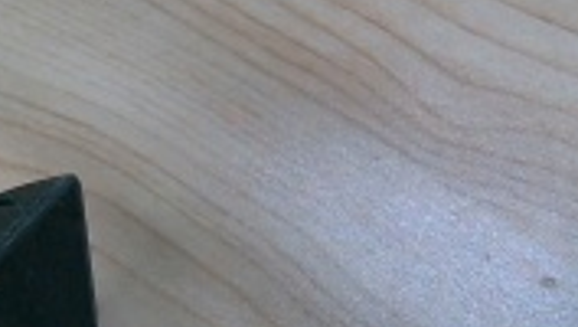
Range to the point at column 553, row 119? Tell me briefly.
The z-distance from the camera to the point at column 553, row 119 is 11.3 cm.
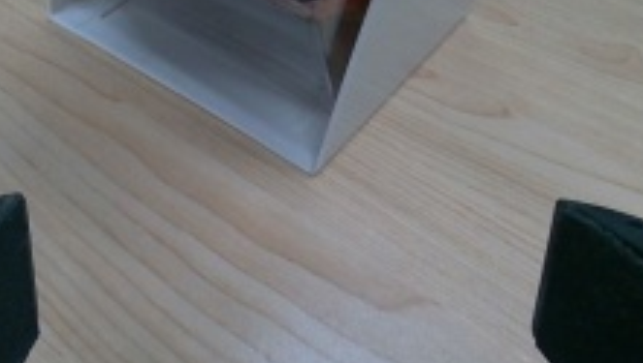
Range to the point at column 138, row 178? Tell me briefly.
The z-distance from the camera to the point at column 138, row 178 is 21.3 cm.
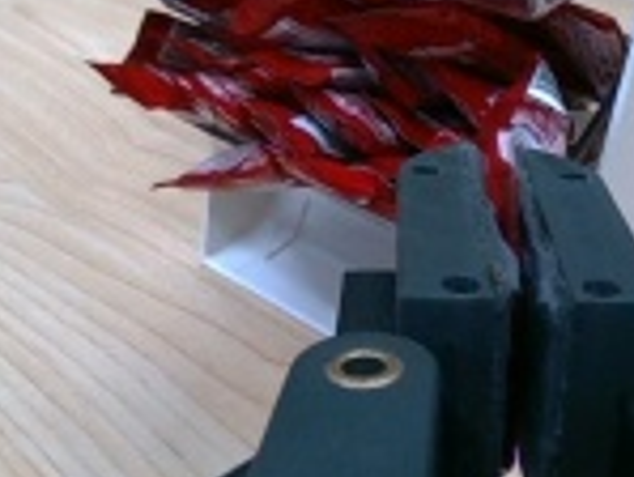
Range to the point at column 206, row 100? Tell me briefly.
The z-distance from the camera to the point at column 206, row 100 is 23.4 cm.
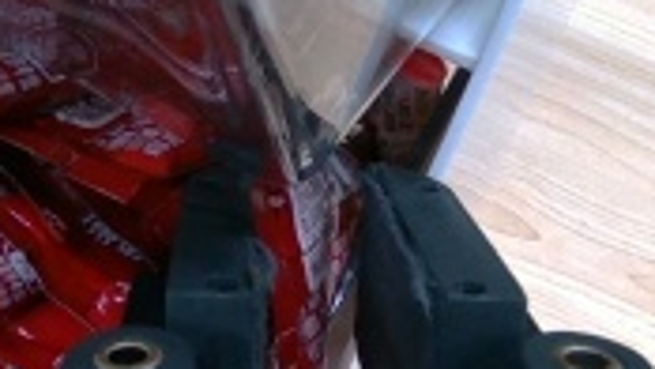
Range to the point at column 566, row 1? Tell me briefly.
The z-distance from the camera to the point at column 566, row 1 is 34.1 cm.
